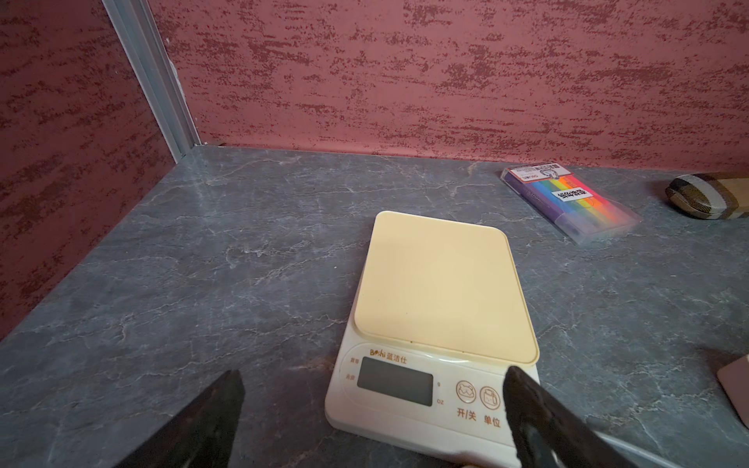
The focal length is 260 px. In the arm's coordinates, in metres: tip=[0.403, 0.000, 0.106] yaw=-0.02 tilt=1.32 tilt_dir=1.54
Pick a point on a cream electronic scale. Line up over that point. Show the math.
Cream electronic scale: pixel (438, 334)
Where the gripper would land: (362, 450)
Error right in the image: about 0.049 m
Error up in the image: about 0.053 m
Image right, in the arm's axes = (cos(yaw), sin(yaw)) = (cos(-0.02), sin(-0.02)) = (1.000, -0.020)
Image up, in the arm's axes = (-sin(yaw), cos(yaw)) = (0.020, 1.000)
Move = error right * image right + error up * image up = 0.049 * (1.000, -0.020) + 0.053 * (0.020, 1.000) = (0.050, 0.052) m
Goal = tip + move = (0.403, 0.000) + (0.050, 0.052) = (0.453, 0.052) m
Length of the move = sqrt(0.050^2 + 0.052^2) = 0.072 m
Lined up already (within 0.02 m)? 0.072 >= 0.02, so no
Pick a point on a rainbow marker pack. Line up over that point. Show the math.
Rainbow marker pack: pixel (589, 217)
Where the gripper would land: (362, 450)
Error right in the image: about 0.261 m
Error up in the image: about 0.205 m
Image right, in the arm's axes = (cos(yaw), sin(yaw)) = (cos(-0.02), sin(-0.02)) = (1.000, -0.020)
Image up, in the arm's axes = (-sin(yaw), cos(yaw)) = (0.020, 1.000)
Move = error right * image right + error up * image up = 0.261 * (1.000, -0.020) + 0.205 * (0.020, 1.000) = (0.265, 0.200) m
Goal = tip + move = (0.403, 0.000) + (0.265, 0.200) = (0.668, 0.200) m
Length of the move = sqrt(0.265^2 + 0.200^2) = 0.332 m
Lined up already (within 0.02 m)? 0.332 >= 0.02, so no
